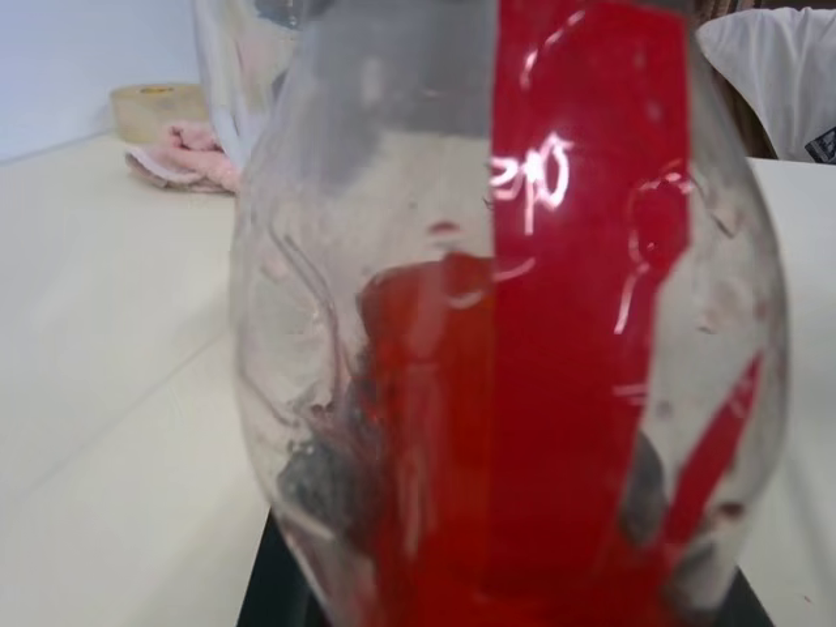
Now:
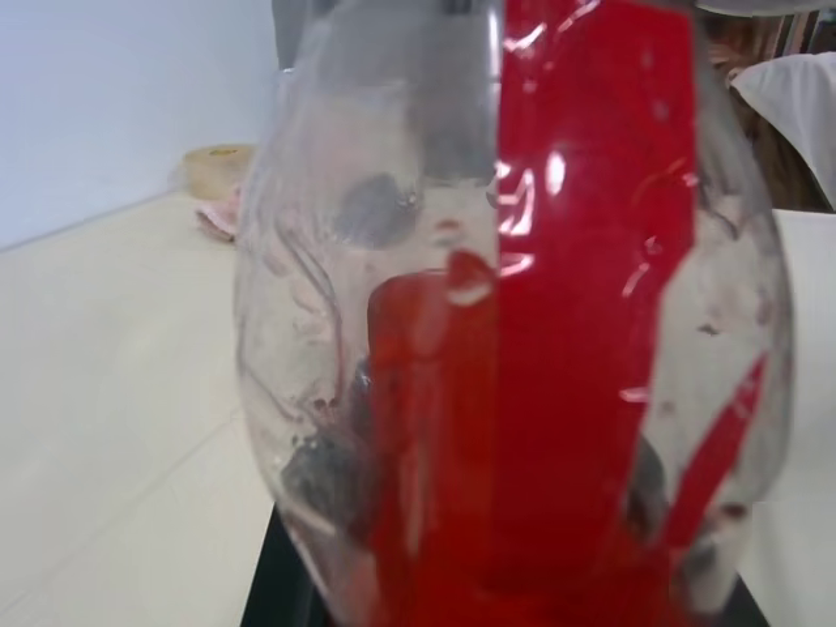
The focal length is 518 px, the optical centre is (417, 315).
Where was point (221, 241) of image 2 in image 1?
[156, 187]
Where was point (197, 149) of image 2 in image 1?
[126, 86]
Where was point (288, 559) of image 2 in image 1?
on the gripper
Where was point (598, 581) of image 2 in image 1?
on the gripper
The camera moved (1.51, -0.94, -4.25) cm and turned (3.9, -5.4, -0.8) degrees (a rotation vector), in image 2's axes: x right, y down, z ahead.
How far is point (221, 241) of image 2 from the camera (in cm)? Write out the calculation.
Same point in image 1: (156, 187)
Lens distortion: small
With the camera's turn undone = (156, 187) rotated by (-3.9, 5.4, 0.8) degrees = (219, 225)
Parallax in y = 225 − 241 = -16 px
Pixels from centre = 225 − 315 = -90 px
Depth = (focal length × move down − pixels from centre × move ahead) / parallax = (518 × (-0.94) − (-90) × (-4.25)) / (-16) = (-486.92 − 382.5) / (-16) = -869.42 / (-16) = 54.3 cm
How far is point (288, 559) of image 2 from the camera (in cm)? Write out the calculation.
Same point in image 1: it moves with the camera, so can't triangulate
Depth by eye ≈ 6.3 cm
